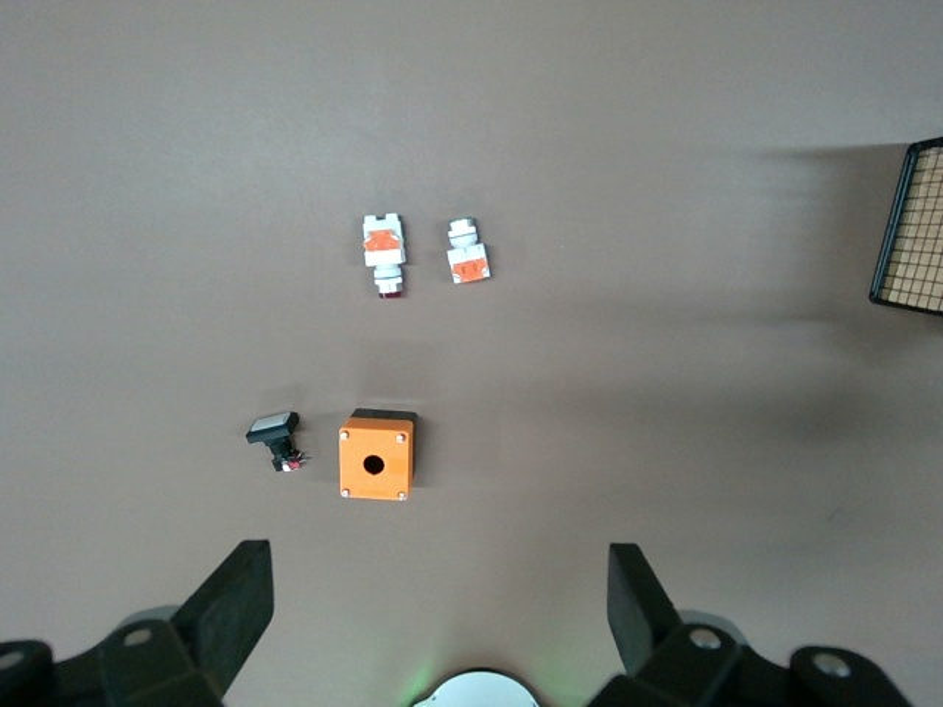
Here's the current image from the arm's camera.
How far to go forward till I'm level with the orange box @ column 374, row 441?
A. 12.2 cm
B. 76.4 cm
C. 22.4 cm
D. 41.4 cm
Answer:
D.
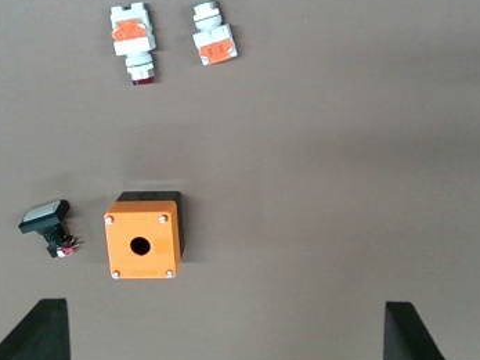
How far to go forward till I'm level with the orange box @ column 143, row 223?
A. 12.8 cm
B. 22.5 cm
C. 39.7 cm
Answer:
C.
